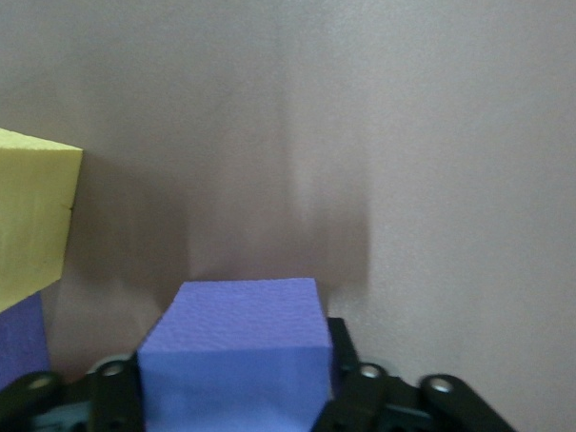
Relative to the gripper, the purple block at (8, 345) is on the left.
